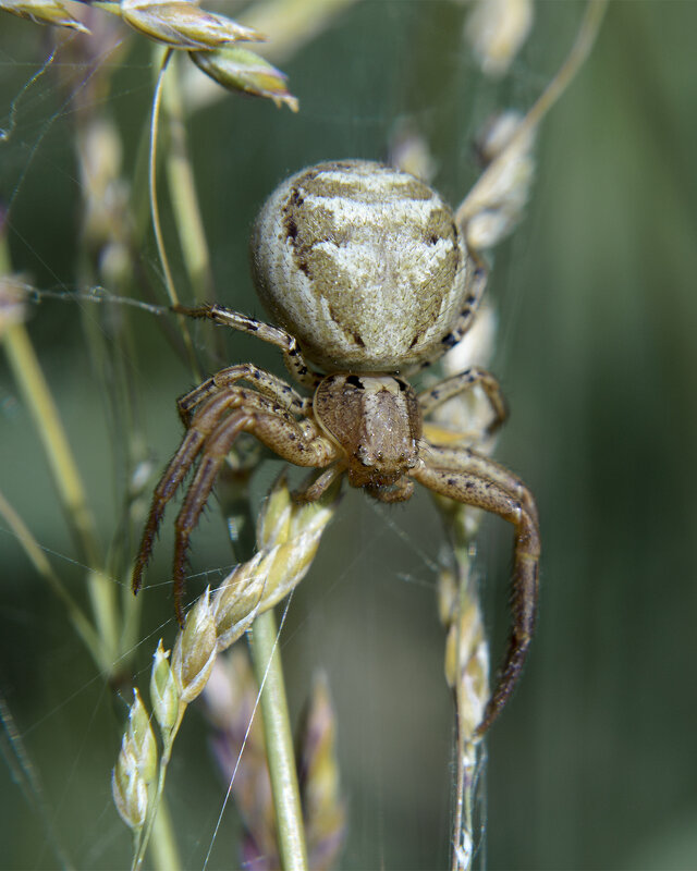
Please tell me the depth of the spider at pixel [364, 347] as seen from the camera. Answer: It's roughly 3.0 cm from the lens.
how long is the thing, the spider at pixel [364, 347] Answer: Around 1.7 cm long.
